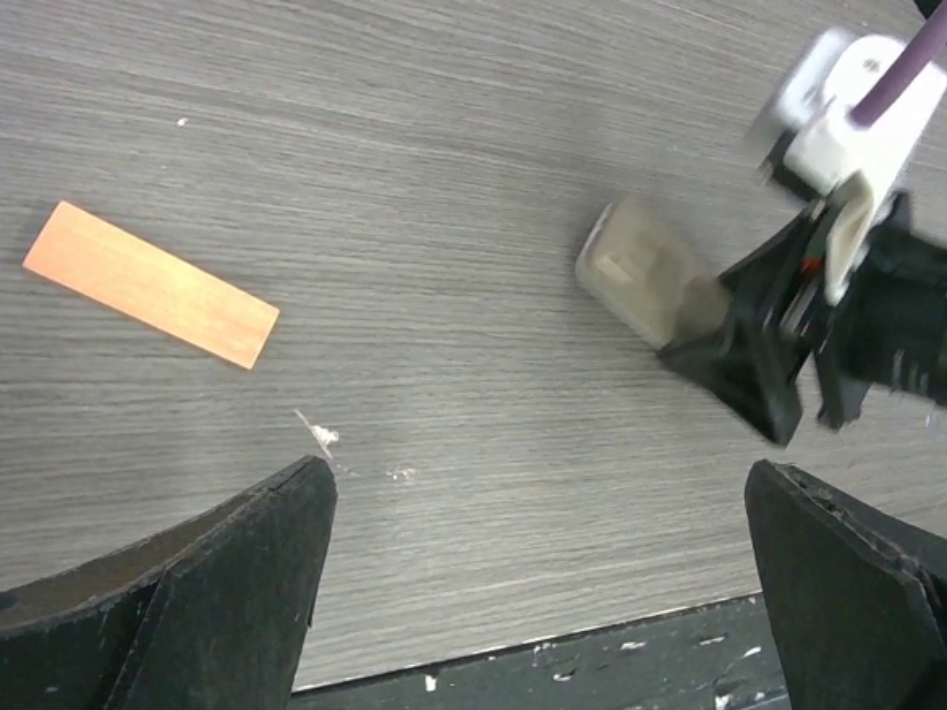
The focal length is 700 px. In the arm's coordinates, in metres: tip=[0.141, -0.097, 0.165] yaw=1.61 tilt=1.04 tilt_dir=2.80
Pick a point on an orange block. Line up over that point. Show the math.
Orange block: pixel (151, 283)
Spot straight below the gripper: (347, 453)
Offset right in the image ≈ -0.072 m
Offset up in the image ≈ 0.060 m
Image right, in the arm's axes = (cos(yaw), sin(yaw)) = (cos(1.61), sin(1.61)) = (-0.039, 0.999)
Image up, in the arm's axes = (-sin(yaw), cos(yaw)) = (-0.999, -0.039)
Move = offset right · image right + offset up · image up = -0.072 · (-0.039, 0.999) + 0.060 · (-0.999, -0.039) = (-0.057, -0.074) m
New position = tip + move = (0.141, -0.097) + (-0.057, -0.074) = (0.084, -0.171) m
Length of the move = √((-0.057)² + (-0.074)²) = 0.093 m
Lined up before moving (within 0.02 m)? 0.093 ≥ 0.02, so no
